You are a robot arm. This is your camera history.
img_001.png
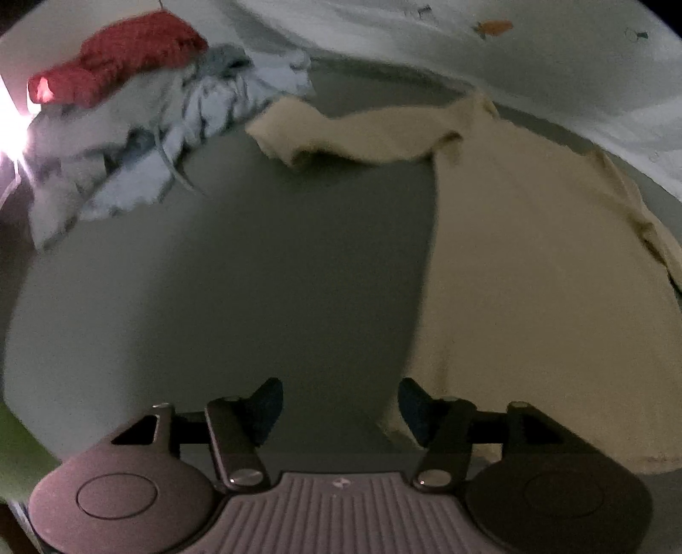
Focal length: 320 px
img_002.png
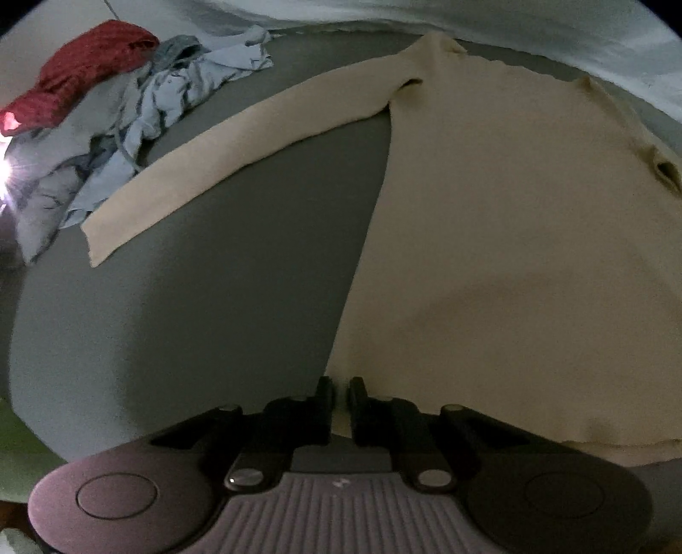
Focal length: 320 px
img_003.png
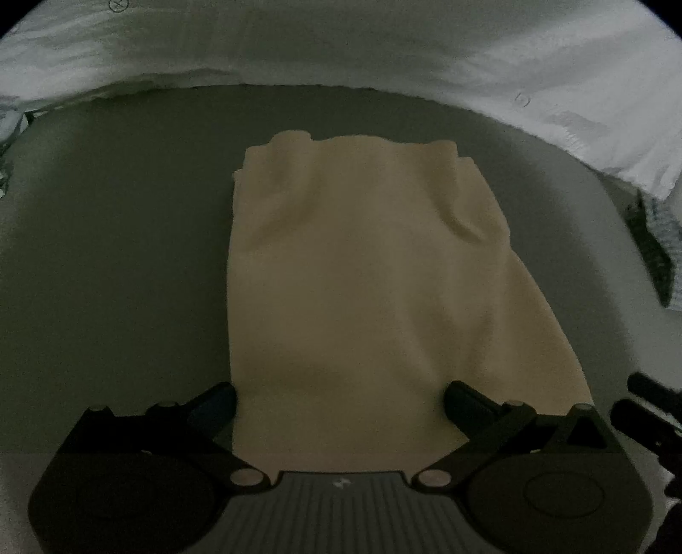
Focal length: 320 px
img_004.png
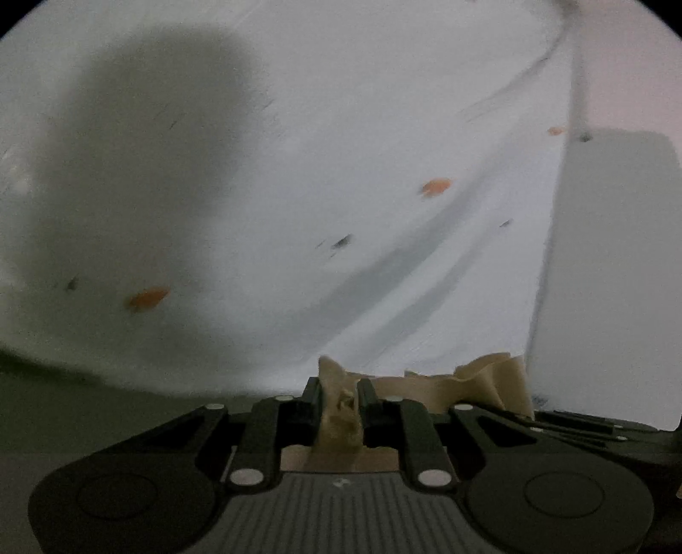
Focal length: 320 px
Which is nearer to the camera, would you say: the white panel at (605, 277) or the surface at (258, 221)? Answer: The surface at (258, 221), I think.
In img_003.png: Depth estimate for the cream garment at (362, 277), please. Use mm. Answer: Somewhere near 151 millimetres.
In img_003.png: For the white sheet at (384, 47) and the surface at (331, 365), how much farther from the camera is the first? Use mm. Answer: 187 millimetres.
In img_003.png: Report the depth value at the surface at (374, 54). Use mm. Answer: Approximately 328 millimetres.
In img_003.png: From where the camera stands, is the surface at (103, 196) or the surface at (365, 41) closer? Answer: Going with the surface at (103, 196).
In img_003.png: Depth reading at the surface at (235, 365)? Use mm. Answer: Its depth is about 127 millimetres.
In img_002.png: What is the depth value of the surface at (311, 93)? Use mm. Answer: I'd estimate 268 millimetres.
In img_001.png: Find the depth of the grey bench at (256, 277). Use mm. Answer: Approximately 244 millimetres.
